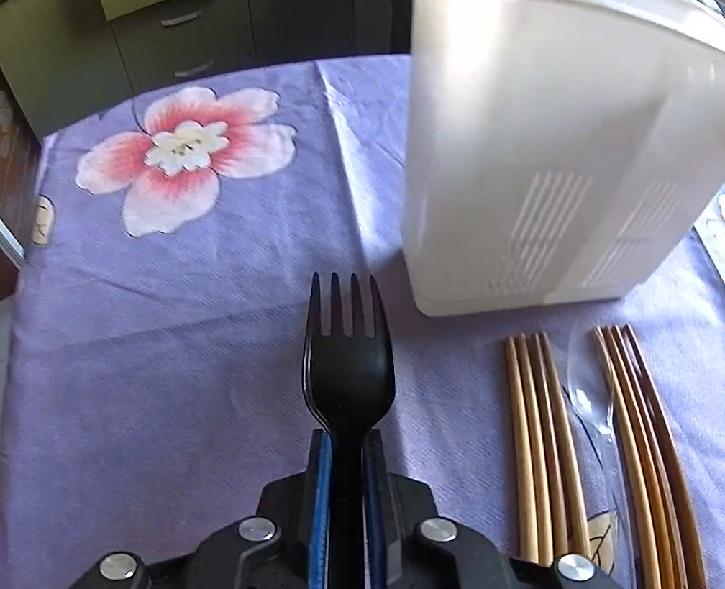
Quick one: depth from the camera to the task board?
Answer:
The camera can't see the task board from here.
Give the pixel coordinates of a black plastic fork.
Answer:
x=349, y=362
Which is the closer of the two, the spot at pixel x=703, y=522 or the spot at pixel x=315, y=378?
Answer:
The spot at pixel x=315, y=378, by the look of it.
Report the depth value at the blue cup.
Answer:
I can't answer that: there isn't a blue cup in the photo.
